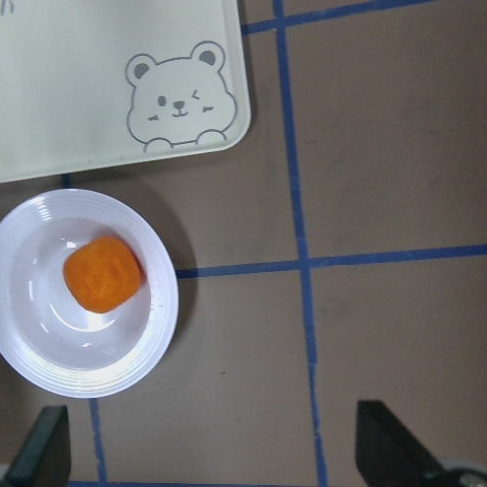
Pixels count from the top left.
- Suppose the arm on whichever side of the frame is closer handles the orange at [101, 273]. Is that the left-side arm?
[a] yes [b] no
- a
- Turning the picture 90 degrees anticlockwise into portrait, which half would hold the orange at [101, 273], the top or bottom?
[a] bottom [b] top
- a
